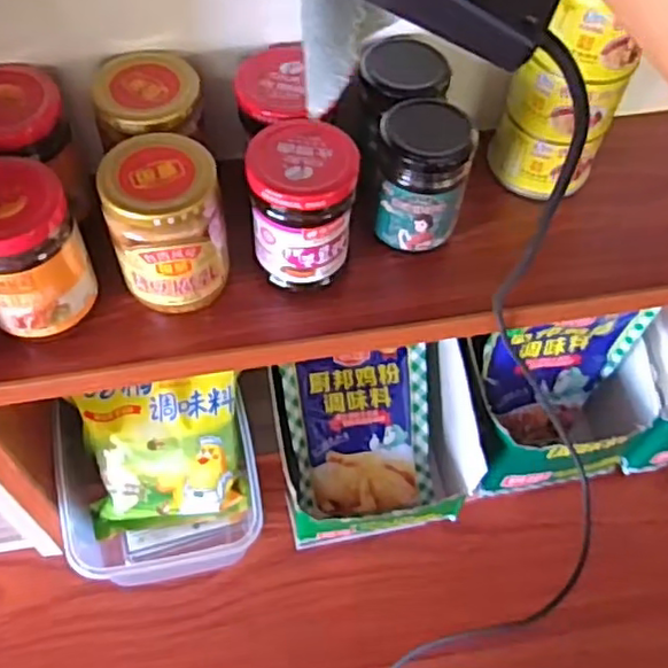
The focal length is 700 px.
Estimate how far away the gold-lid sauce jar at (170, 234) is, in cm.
41.7
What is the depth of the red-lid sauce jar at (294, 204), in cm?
43.7
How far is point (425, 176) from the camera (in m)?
0.42
